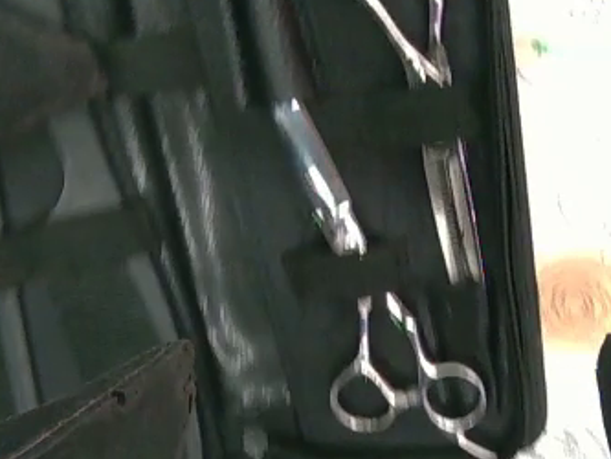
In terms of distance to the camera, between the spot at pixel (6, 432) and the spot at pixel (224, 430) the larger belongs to the spot at pixel (224, 430).
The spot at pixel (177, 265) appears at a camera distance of 25.2 centimetres.
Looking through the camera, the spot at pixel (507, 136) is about 21.2 centimetres away.
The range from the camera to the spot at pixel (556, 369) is 25.0 centimetres.
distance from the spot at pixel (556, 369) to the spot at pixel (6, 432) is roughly 20.0 centimetres
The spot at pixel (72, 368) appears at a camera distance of 25.8 centimetres.
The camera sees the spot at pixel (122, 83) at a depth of 23.3 centimetres.
